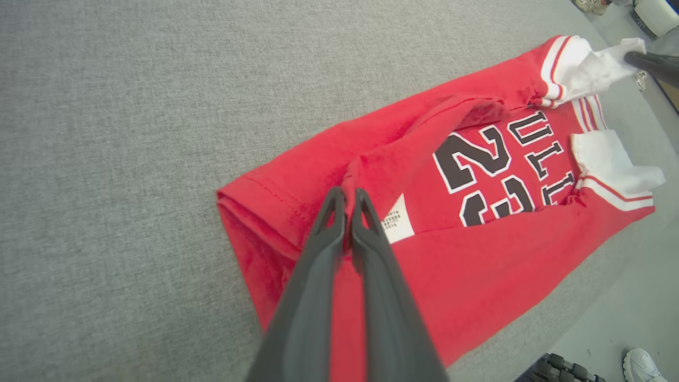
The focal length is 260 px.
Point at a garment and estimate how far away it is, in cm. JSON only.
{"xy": [494, 147], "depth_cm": 21.2}
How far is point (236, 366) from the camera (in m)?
0.119
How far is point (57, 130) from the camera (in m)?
0.121
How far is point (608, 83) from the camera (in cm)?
24.4
